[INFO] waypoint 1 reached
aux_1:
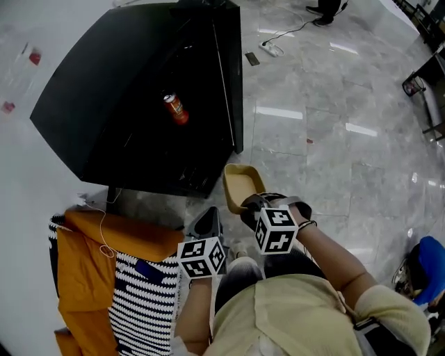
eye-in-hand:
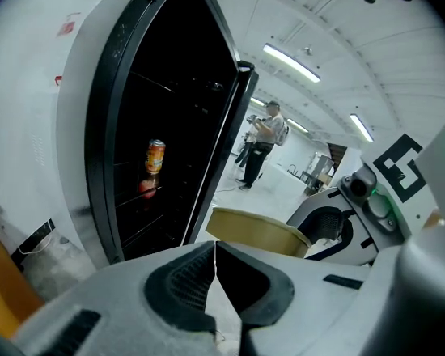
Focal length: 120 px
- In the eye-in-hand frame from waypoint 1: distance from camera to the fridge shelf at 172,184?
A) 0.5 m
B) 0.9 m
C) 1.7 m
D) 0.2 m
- A) 0.5 m
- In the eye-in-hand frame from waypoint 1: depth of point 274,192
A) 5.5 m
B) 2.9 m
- B) 2.9 m
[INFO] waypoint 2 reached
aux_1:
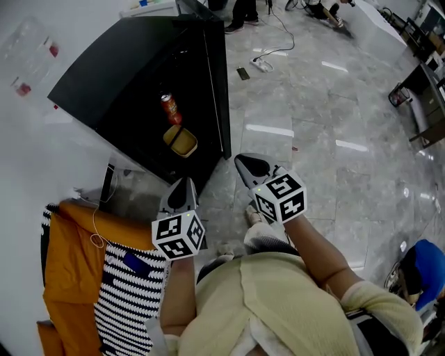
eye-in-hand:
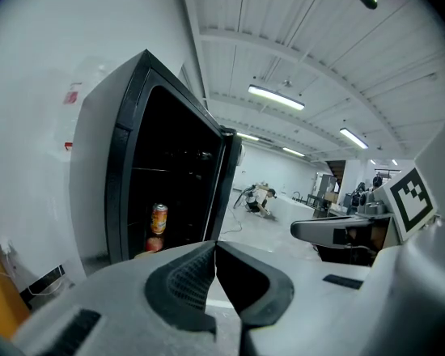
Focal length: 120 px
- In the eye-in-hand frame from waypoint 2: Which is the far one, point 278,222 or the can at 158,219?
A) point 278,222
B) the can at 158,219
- A) point 278,222
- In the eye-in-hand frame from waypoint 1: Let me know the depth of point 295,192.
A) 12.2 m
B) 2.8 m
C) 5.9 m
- B) 2.8 m
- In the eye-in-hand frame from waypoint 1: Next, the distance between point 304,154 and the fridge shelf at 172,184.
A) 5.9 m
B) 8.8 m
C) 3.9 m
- A) 5.9 m
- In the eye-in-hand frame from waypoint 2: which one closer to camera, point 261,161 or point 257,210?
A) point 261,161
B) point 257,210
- B) point 257,210
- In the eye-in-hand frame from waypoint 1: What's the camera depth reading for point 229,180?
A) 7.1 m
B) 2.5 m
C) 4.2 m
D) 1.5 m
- B) 2.5 m
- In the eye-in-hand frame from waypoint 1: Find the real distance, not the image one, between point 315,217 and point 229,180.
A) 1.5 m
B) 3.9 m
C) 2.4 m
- C) 2.4 m
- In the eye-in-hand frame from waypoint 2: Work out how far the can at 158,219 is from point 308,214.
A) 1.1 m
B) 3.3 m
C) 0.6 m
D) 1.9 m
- B) 3.3 m
